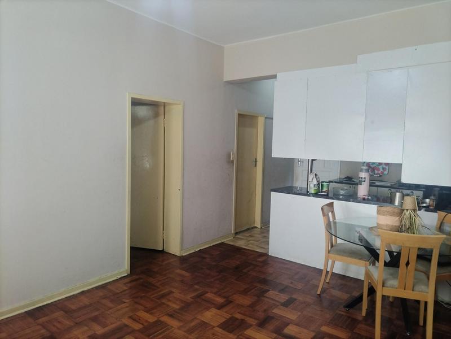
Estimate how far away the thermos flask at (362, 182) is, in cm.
419.1
